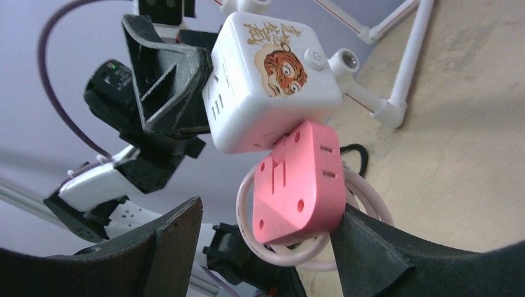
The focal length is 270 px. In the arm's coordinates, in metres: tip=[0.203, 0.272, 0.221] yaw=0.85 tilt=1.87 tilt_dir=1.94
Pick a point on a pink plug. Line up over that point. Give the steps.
Pink plug: pixel (299, 190)
Where the gripper would land: (264, 199)
Error right in the image ≈ 0.023 m
Error up in the image ≈ -0.024 m, after correcting for the viewing angle (in raw pixels, the point is above the landing spot)
Image right, in the arm's axes = (cos(yaw), sin(yaw)) = (cos(0.85), sin(0.85)) = (0.660, 0.751)
Image up, in the arm's axes = (-sin(yaw), cos(yaw)) = (-0.751, 0.660)
Move = error right × image right + error up × image up = 0.023 × (0.660, 0.751) + (-0.024) × (-0.751, 0.660) = (0.033, 0.001) m
Target = tip + move = (0.203, 0.272) + (0.033, 0.001) = (0.236, 0.273) m
Distance to move = √(0.033² + 0.001²) = 0.033 m
Already lined up (within 0.02 m)? 0.033 ≥ 0.02, so no
